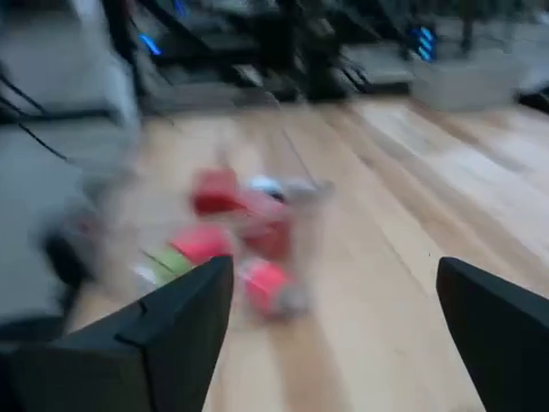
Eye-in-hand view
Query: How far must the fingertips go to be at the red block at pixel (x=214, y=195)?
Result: approx. 0.308 m
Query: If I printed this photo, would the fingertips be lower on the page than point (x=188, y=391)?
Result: no
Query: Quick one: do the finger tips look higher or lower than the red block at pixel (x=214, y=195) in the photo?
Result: lower
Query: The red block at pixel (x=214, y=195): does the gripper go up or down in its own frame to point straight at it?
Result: down
